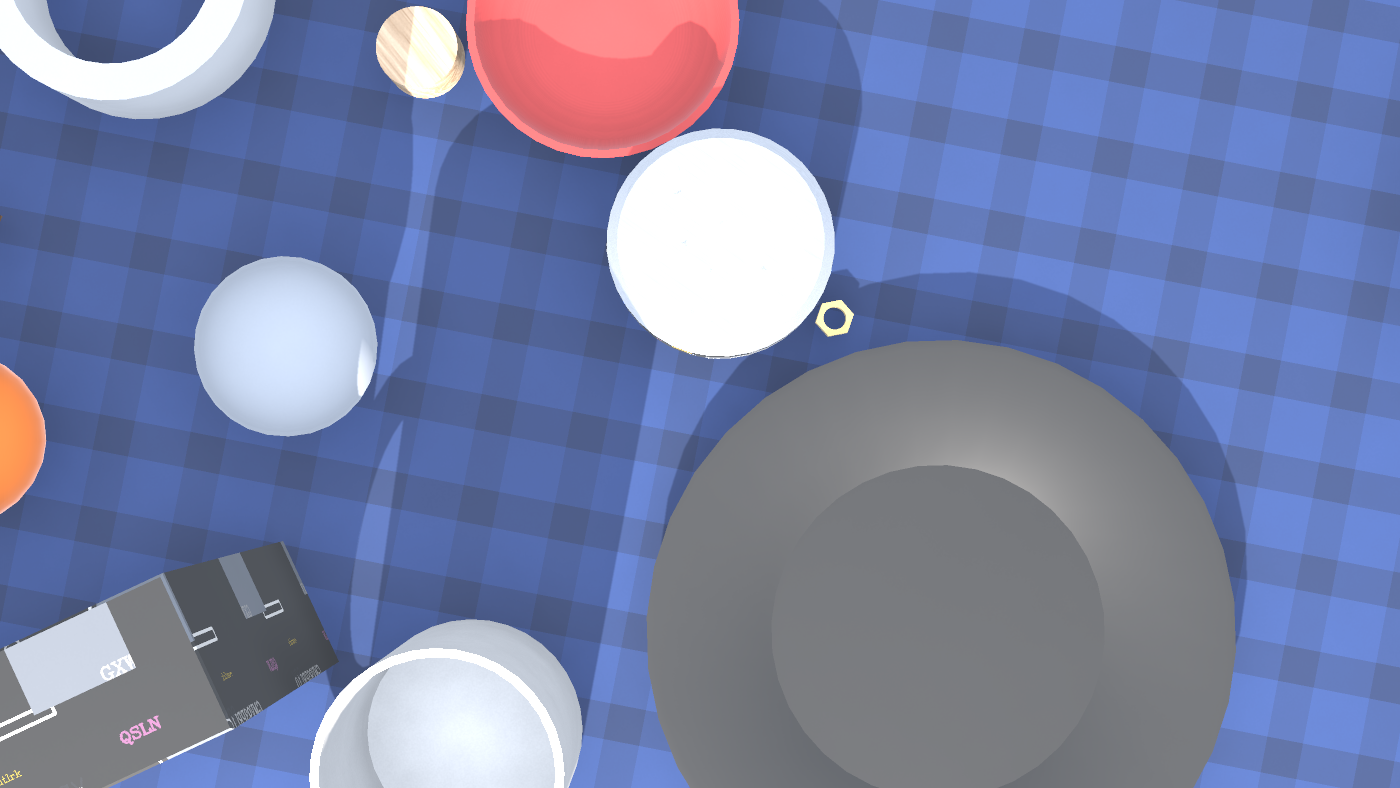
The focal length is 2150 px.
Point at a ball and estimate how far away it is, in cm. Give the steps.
Location: (285, 346)
Edge pixels: (194, 346), (376, 346)
Span in the image = 376 − 194 = 182 px
Physical span ≈ 6.5 cm
Depth = focal length × physical span ÷ span in the image = 2150 × 6.5 ÷ 182 = 76.8 cm
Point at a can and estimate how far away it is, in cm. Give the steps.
Location: (720, 243)
Edge pixels: (721, 129), (721, 358)
Span in the image = 358 − 129 = 229 px
Physical span ≈ 8.5 cm
Depth = focal length × physical span ÷ span in the image = 2150 × 8.5 ÷ 229 = 79.8 cm
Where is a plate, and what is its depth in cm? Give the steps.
Location: (941, 587)
Edge pixels: (655, 563), (1225, 563)
Span in the image = 1225 − 655 = 570 px
Physical span ≈ 21.6 cm
Depth = focal length × physical span ÷ span in the image = 2150 × 21.6 ÷ 570 = 81.5 cm
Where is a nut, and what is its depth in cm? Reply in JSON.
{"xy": [834, 305], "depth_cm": 82.4}
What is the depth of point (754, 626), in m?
0.82
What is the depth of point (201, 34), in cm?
78.5
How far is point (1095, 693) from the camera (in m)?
0.82
